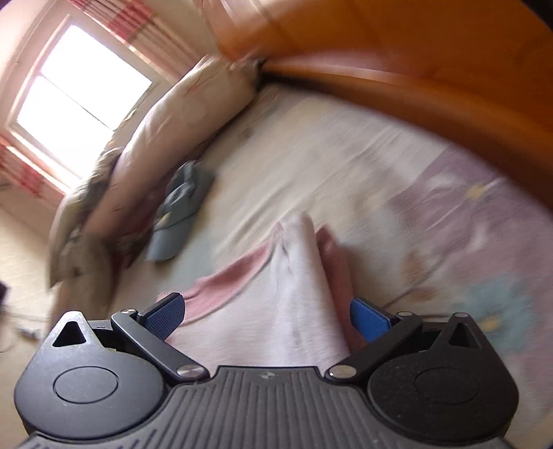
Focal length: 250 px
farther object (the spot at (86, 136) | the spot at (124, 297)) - the spot at (86, 136)
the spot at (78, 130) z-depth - 2012mm
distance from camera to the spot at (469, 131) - 150mm
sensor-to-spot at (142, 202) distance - 802mm
